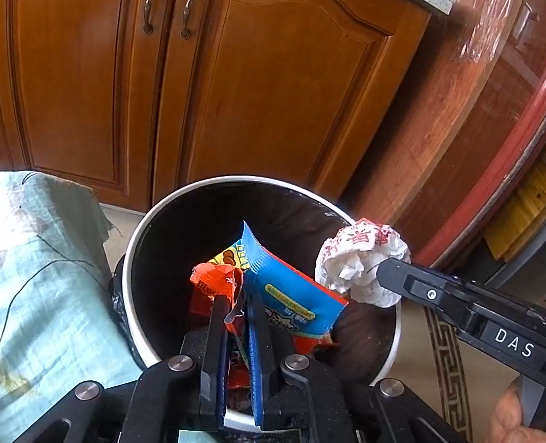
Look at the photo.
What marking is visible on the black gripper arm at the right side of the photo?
The white letters "DAS"
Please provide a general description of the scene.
A round bin with a dark liner stands on the floor in front of cabinet doors and contains discarded packaging. A gripper reaches in from the bottom of the view, and a crumpled piece of material is near the rim. Part of a hand is visible at the lower right, and a draped covering appears on the left.
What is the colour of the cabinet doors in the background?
Brown
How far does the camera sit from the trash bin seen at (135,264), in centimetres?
17.1 cm
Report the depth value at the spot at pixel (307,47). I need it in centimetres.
47.9 cm
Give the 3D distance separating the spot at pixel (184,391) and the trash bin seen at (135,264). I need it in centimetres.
12.0 cm
